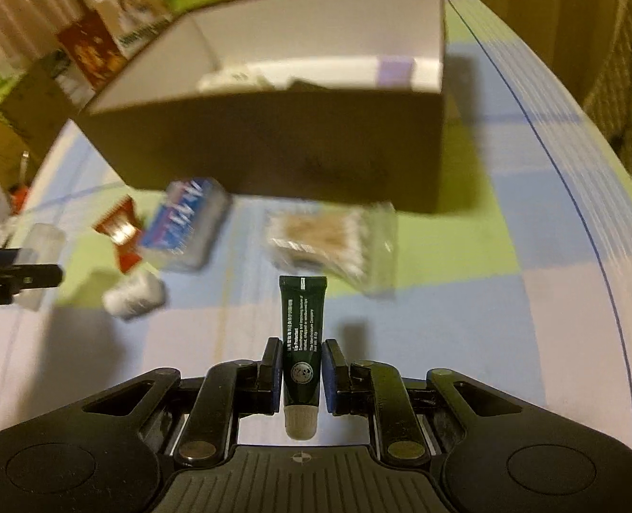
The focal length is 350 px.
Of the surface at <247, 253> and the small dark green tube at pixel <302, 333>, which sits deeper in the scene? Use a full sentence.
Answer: In this photo, of the surface at <247, 253> and the small dark green tube at pixel <302, 333>, the more distant one is the surface at <247, 253>.
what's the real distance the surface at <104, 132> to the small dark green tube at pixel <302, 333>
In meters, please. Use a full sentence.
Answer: The direct distance between the surface at <104, 132> and the small dark green tube at pixel <302, 333> works out to 0.291 m.
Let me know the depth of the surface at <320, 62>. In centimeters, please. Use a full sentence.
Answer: From the lens, the surface at <320, 62> is about 41.2 cm away.
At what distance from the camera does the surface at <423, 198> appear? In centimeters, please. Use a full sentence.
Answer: From the viewpoint of this photo, the surface at <423, 198> is 25.2 cm away.
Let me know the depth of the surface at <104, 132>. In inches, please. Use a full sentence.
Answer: The estimated depth of the surface at <104, 132> from the camera is 11.1 in.
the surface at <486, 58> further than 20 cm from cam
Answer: yes
